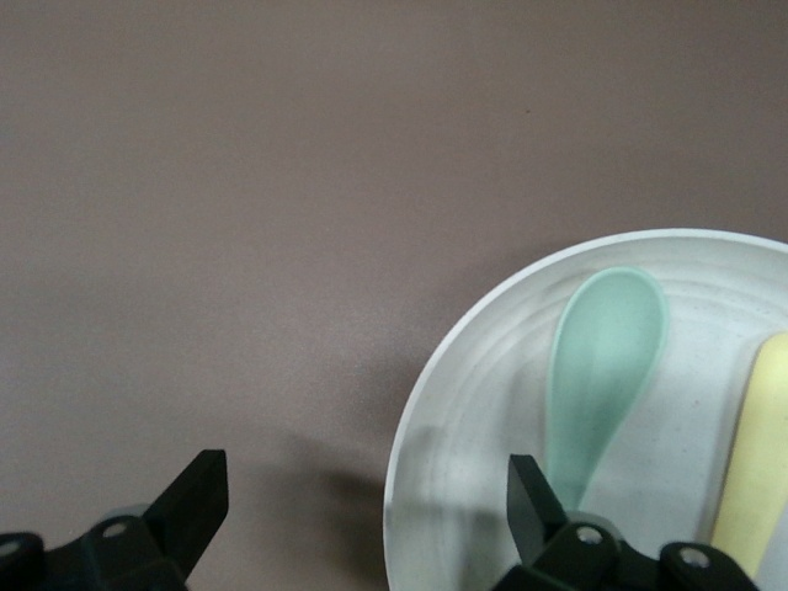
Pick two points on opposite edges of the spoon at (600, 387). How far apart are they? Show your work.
Physical span ≈ 3.4 cm
Edges: (551, 365), (633, 402)
Span in the image = √((633 − 551)² + (402 − 365)²) = 90 px
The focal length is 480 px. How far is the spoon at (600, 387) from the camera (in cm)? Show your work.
Depth = focal length × physical span ÷ span in the image = 480 × 3.4 ÷ 90 = 18.1 cm
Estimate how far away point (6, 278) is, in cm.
23.9
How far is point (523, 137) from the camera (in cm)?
21.0
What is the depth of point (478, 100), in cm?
21.7
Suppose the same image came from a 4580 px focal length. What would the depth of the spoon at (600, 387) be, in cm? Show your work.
Depth = focal length × physical span ÷ span in the image = 4580 × 3.4 ÷ 90 = 173.0 cm
